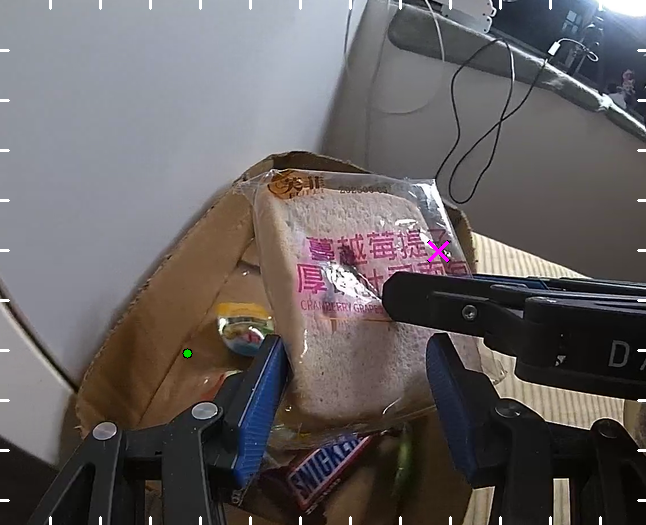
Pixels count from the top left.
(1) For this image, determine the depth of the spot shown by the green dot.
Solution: 8.0 in
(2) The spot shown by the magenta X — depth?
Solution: 5.8 in
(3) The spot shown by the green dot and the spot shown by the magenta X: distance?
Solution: 6.2 in
